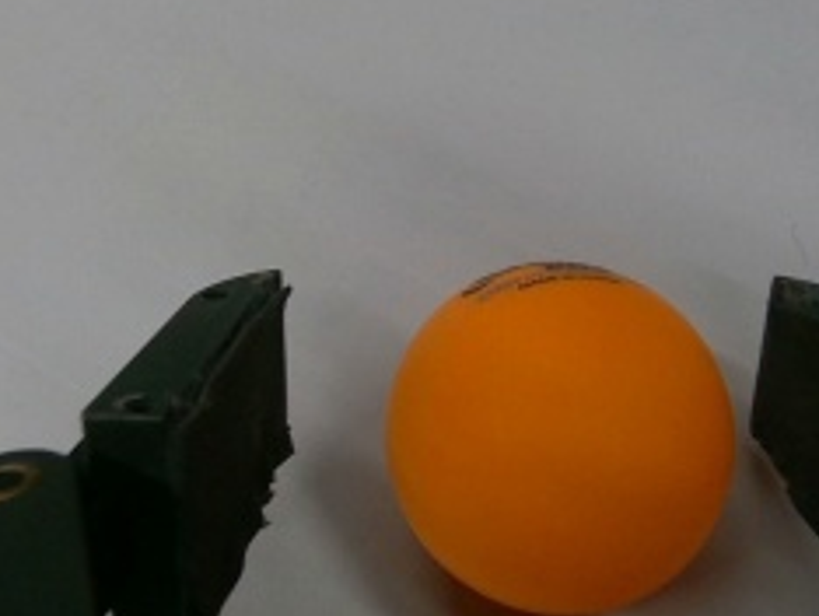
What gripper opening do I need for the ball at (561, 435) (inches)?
1.5
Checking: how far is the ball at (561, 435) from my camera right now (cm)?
7.7
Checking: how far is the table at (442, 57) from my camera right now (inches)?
6.0
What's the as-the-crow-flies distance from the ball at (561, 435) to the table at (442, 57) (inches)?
3.8
